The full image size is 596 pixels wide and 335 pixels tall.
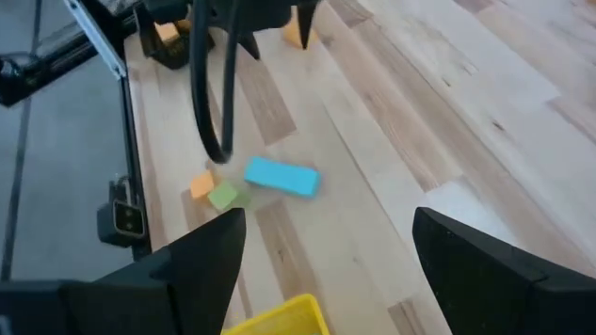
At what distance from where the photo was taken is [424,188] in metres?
0.31

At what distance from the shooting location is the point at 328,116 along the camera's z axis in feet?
1.27

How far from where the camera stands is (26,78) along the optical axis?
63.7 cm

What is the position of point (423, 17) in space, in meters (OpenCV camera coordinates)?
(0.168, -0.202, 0.408)

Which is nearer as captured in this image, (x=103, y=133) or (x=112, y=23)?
(x=103, y=133)

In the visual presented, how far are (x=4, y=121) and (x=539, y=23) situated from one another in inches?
125.26

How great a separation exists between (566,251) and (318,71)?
33.2 centimetres

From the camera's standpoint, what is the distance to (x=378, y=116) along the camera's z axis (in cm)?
36.6

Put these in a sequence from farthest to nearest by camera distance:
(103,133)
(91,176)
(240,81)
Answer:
(91,176) → (103,133) → (240,81)

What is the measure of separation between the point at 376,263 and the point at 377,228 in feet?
0.12

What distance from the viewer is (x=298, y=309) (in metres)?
0.26

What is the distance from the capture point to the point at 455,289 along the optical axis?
8.2cm

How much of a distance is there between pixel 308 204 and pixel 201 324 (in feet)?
0.91

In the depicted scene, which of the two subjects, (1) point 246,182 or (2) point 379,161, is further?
(1) point 246,182

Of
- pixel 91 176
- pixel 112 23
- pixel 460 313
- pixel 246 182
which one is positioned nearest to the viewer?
pixel 460 313

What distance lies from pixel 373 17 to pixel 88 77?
547 millimetres

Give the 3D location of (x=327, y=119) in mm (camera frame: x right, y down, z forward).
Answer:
(37, -61, 387)

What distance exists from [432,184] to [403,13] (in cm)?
25.7

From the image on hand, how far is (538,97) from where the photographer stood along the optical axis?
316 millimetres

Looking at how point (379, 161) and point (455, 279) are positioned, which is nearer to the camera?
point (455, 279)

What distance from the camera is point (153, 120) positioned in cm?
49.0

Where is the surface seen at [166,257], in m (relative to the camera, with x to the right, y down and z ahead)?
(-0.030, 0.020, 0.069)

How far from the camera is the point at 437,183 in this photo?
311mm
